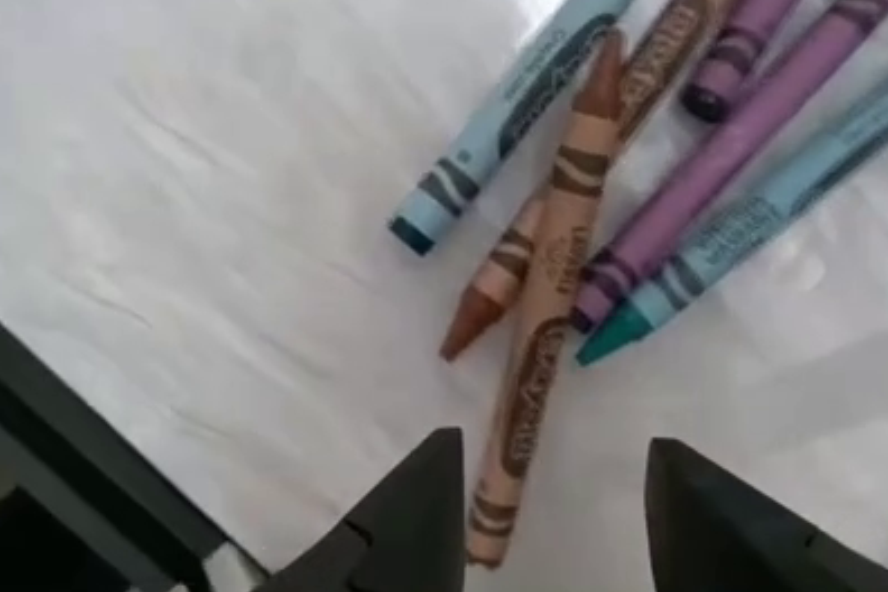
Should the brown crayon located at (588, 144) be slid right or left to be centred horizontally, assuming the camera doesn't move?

Left.

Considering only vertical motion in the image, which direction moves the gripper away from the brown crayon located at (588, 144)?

Down.

